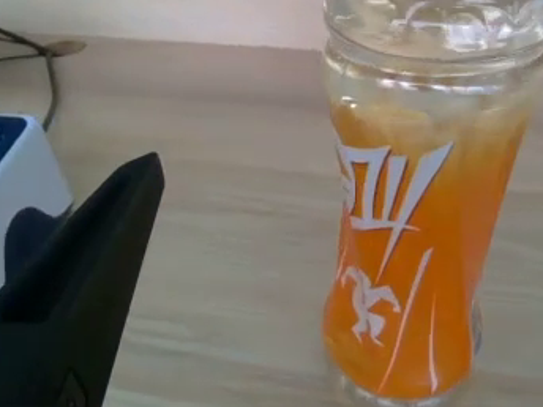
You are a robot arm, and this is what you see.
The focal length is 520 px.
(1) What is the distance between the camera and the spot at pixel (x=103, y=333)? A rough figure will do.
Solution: 93mm
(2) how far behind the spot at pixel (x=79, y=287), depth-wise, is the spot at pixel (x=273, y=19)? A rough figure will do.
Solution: 458mm
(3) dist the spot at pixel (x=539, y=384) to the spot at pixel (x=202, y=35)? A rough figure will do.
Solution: 482mm
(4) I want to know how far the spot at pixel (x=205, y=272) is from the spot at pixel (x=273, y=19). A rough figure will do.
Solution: 336mm
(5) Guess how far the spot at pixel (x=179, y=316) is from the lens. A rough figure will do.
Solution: 282mm
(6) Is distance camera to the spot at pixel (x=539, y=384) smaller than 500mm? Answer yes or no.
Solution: yes
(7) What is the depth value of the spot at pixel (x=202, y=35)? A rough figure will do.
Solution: 580mm
